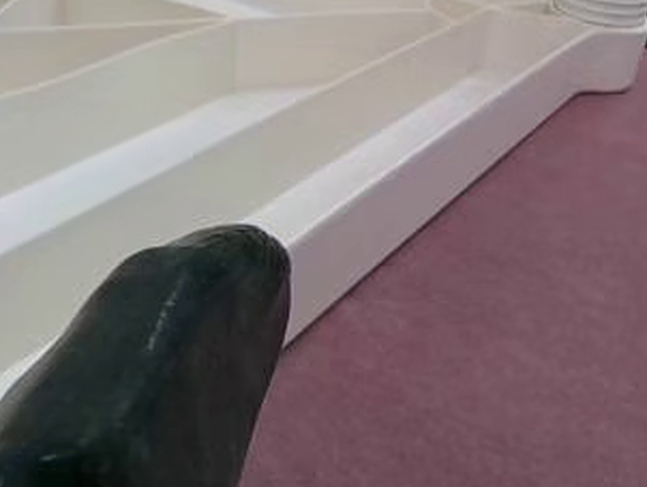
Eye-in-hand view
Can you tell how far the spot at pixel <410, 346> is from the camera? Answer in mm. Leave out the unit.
262

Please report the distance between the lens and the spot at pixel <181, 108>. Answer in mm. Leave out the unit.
325

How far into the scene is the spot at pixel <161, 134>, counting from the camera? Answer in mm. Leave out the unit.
313

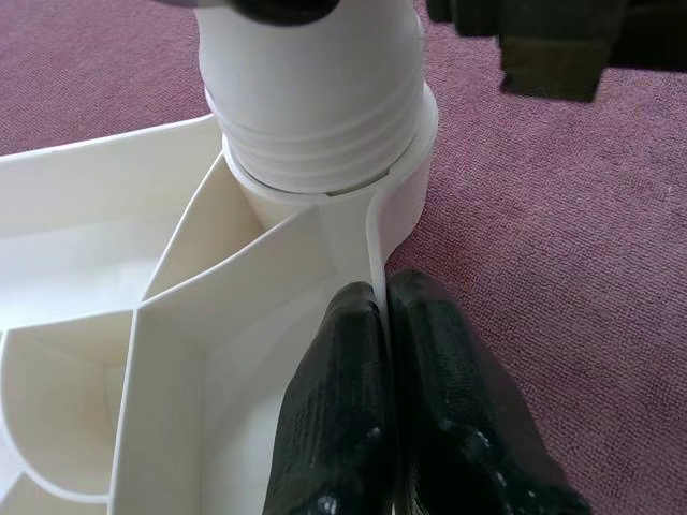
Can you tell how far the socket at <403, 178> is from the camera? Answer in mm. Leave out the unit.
113

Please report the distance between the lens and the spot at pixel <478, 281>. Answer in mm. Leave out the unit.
136

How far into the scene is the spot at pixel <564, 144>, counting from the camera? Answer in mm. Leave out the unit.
157

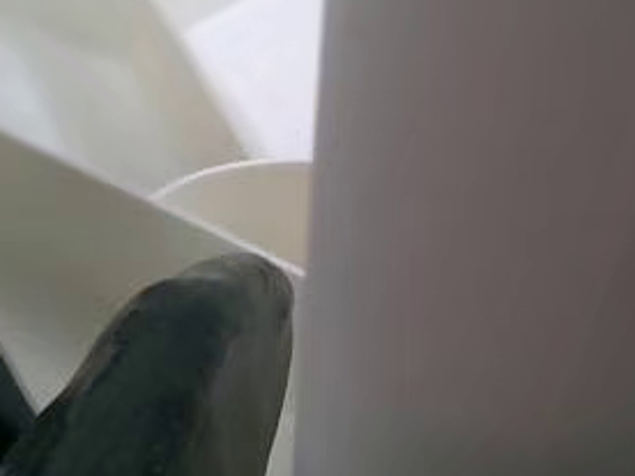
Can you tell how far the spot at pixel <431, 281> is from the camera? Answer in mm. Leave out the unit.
62

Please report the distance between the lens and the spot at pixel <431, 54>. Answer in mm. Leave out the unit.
56

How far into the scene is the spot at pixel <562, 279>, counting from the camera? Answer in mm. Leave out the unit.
55

